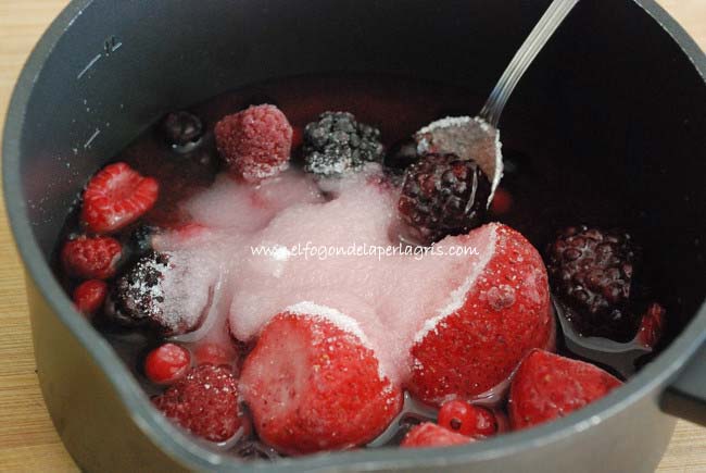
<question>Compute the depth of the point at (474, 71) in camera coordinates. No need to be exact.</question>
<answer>0.35 m</answer>
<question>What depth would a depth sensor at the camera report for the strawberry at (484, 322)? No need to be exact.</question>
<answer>0.29 m</answer>
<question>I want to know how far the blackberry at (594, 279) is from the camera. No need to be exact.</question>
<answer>0.31 m</answer>
